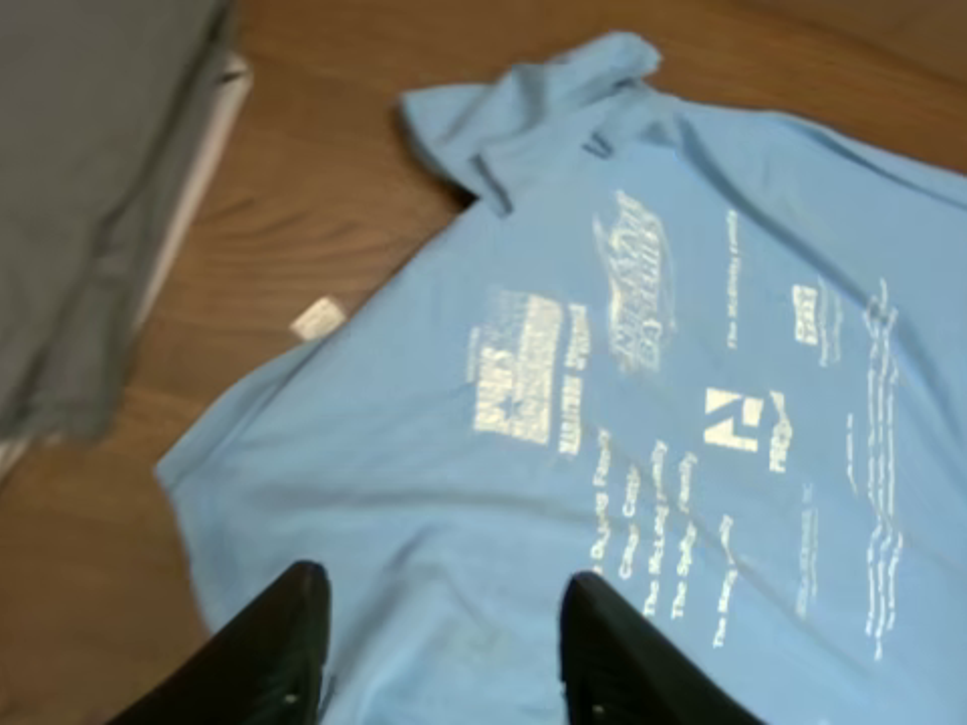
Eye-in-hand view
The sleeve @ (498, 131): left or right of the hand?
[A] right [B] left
A
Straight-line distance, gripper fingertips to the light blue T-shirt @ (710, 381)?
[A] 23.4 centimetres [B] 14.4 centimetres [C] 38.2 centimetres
C
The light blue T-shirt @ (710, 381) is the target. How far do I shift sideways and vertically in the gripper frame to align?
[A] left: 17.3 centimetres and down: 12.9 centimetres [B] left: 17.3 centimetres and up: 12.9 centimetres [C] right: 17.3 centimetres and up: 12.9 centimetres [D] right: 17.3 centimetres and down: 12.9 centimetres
D
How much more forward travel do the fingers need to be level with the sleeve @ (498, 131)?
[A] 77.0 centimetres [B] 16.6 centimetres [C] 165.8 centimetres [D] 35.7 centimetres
D
